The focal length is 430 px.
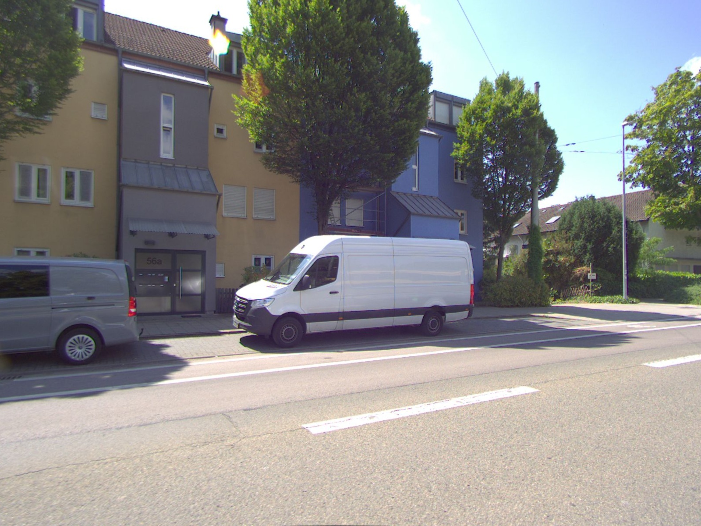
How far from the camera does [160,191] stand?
45.2 ft

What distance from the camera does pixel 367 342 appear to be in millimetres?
10378

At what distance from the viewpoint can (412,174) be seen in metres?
22.8

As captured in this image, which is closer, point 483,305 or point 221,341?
point 221,341

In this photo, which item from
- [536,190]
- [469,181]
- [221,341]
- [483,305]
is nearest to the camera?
[221,341]

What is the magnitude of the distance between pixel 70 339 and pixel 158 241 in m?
6.31

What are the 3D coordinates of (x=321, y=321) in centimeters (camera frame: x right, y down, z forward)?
(-70, 137, 1042)

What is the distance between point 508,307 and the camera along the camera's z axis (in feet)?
60.5

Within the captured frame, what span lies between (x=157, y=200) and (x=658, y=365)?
13.5 metres

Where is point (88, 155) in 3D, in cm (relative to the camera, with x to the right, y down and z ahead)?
(-920, -362, 1493)

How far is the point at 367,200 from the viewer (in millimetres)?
20886

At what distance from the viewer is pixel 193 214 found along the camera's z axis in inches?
564

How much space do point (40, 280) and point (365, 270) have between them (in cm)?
681

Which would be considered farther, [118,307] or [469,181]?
[469,181]

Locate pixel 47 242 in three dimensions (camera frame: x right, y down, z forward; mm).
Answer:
(-10209, -678, 14285)

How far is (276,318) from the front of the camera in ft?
32.4

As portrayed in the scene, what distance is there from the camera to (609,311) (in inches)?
741

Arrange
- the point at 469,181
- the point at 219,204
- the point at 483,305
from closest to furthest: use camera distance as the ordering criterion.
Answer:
the point at 219,204, the point at 483,305, the point at 469,181

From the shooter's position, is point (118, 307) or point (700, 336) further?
point (700, 336)

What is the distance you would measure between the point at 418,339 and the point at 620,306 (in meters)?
15.5

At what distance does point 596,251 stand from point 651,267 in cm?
1186

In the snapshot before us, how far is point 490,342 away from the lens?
9.85 meters

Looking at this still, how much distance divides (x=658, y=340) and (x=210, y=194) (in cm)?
1314
